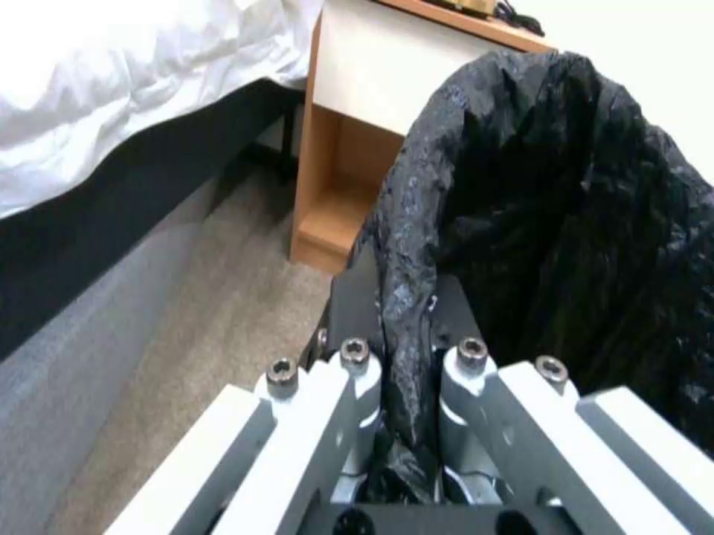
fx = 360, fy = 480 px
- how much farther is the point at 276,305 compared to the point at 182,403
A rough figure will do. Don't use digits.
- one hundred seventy-eight millimetres
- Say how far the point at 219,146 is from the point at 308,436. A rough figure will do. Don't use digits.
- five hundred eighty-one millimetres
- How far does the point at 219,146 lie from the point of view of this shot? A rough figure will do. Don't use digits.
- five hundred eighty-one millimetres
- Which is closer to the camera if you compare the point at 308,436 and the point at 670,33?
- the point at 308,436
